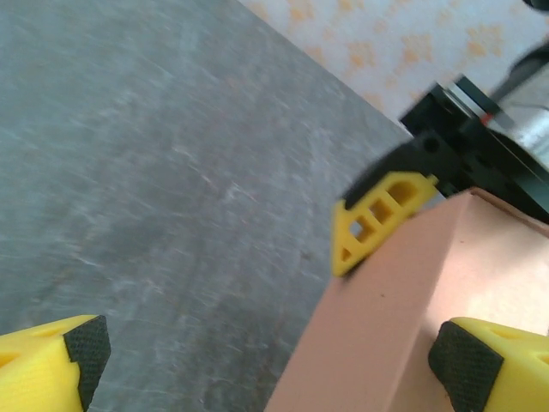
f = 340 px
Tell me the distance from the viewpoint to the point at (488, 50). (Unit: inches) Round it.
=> 19 in.
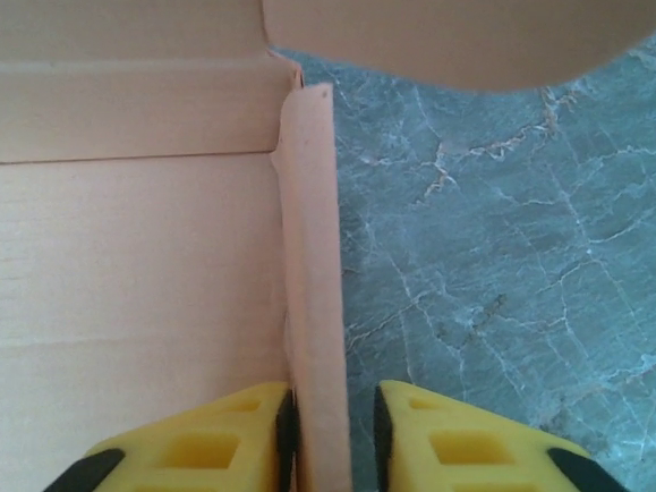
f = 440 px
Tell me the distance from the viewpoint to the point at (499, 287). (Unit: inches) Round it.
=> 4 in.
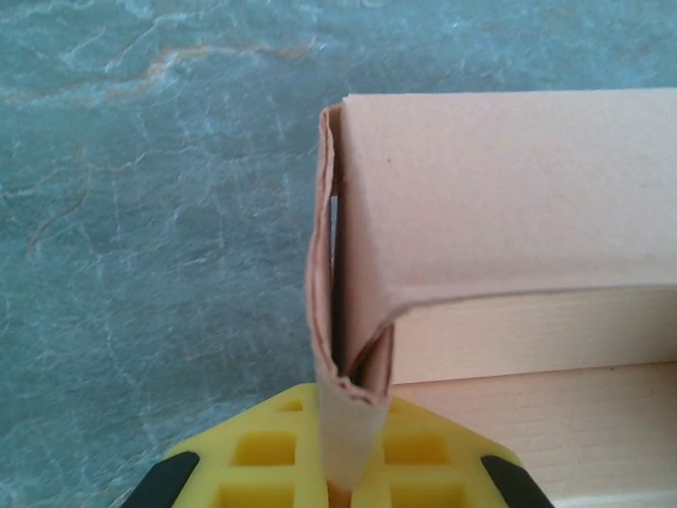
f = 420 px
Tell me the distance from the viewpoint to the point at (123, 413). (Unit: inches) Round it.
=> 5 in.
